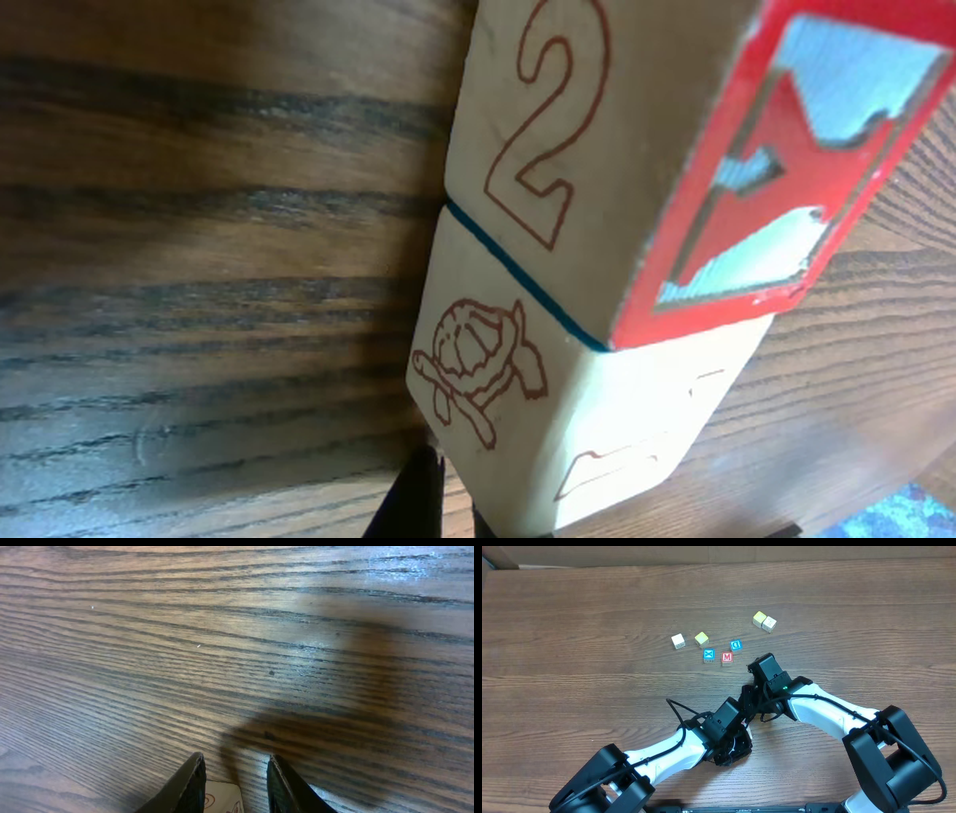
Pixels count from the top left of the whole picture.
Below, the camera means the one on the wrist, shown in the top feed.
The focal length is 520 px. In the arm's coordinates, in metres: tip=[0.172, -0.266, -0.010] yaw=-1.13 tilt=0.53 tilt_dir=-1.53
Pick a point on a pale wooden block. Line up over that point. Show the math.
Pale wooden block: pixel (579, 143)
Going straight down, the gripper lands at: (439, 456)
Error right in the picture: about 0.004 m
Error up in the picture: about 0.068 m
Picture right, in the arm's axes = (cos(yaw), sin(yaw)) = (cos(-1.13), sin(-1.13)) = (0.427, -0.904)
Picture up, in the arm's axes = (-sin(yaw), cos(yaw)) = (0.904, 0.427)
Move = error right * picture right + error up * picture up = 0.004 * (0.427, -0.904) + 0.068 * (0.904, 0.427) = (0.063, 0.025) m
Goal = tip + move = (0.172, -0.266) + (0.063, 0.025) = (0.235, -0.241) m
Distance to move = sqrt(0.063^2 + 0.025^2) = 0.068 m
Lined up already (within 0.02 m)? 0.068 >= 0.02, so no
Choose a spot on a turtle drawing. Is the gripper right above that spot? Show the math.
Turtle drawing: pixel (474, 365)
Going straight down, the gripper lands at: (439, 456)
Error right in the picture: about -0.002 m
Error up in the picture: about 0.040 m
Picture right, in the arm's axes = (cos(yaw), sin(yaw)) = (cos(-1.13), sin(-1.13)) = (0.427, -0.904)
Picture up, in the arm's axes = (-sin(yaw), cos(yaw)) = (0.904, 0.427)
Move = error right * picture right + error up * picture up = -0.002 * (0.427, -0.904) + 0.040 * (0.904, 0.427) = (0.035, 0.019) m
Goal = tip + move = (0.172, -0.266) + (0.035, 0.019) = (0.207, -0.247) m
Distance to move = sqrt(0.035^2 + 0.019^2) = 0.040 m
Lined up (within 0.02 m)? 0.040 >= 0.02, so no
